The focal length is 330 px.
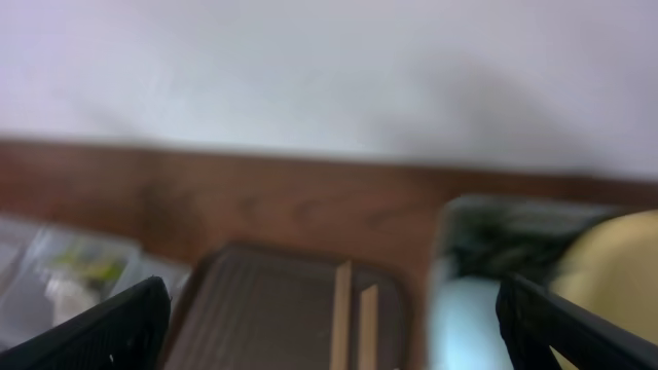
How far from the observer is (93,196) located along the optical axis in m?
0.602

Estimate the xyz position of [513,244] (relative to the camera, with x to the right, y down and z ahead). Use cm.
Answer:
(19.9, 6.4, 35.2)

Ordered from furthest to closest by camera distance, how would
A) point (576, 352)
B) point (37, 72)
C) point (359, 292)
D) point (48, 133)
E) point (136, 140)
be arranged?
point (48, 133) > point (136, 140) > point (37, 72) > point (359, 292) > point (576, 352)

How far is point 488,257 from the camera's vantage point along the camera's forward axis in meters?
0.347

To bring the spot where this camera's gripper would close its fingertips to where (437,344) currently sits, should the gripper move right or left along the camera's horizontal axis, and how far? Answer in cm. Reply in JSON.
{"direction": "right", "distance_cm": 9.3}

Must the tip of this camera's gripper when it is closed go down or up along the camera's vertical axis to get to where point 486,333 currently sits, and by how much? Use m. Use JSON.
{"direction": "down", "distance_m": 0.082}

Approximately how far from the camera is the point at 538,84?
0.348 m

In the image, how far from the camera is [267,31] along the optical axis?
371 mm

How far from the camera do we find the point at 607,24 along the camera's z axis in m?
0.285

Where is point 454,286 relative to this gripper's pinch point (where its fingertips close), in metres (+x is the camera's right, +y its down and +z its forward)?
(0.117, 0.058, 0.206)

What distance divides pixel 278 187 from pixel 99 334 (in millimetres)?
463

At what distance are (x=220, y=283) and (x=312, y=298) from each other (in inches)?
5.22

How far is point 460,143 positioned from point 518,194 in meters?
0.103

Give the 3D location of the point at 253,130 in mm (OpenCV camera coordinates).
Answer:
(-115, -84, 529)

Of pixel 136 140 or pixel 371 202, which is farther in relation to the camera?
pixel 136 140

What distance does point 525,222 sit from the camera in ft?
1.135

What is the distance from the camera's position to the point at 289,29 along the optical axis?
14.25 inches

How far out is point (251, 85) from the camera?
0.448m

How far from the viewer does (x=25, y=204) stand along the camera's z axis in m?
0.628

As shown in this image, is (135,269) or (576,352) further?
(135,269)

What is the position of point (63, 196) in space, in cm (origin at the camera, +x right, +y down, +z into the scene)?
(-49.1, 2.5, 61.8)

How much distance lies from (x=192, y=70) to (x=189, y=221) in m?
0.231

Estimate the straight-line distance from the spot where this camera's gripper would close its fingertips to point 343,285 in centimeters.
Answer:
34.2

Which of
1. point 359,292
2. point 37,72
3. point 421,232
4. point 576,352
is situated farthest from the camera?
point 37,72

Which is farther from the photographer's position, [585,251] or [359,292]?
[359,292]

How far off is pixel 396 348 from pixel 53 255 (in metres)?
0.554

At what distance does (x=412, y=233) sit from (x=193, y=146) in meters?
0.417
